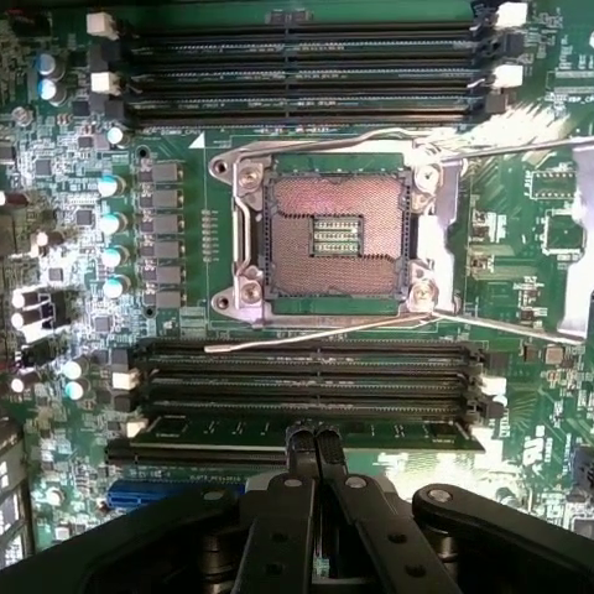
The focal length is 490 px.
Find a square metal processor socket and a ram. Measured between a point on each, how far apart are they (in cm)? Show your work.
Square metal processor socket: pixel (337, 234), depth ≈ 19.8 cm
Ram: pixel (243, 432), depth ≈ 19.6 cm
Offset across the image ≈ 8.9 cm
Depth offset = 19.8 - 19.6 = 0.2 cm
Total distance = √(offset across the image² + depth offset²) = √(8.9² + 0.2²) = 8.9 cm
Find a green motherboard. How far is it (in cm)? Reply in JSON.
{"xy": [552, 222], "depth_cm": 19.4}
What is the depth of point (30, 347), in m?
0.20
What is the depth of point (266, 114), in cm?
19.2
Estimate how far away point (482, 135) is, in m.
0.19
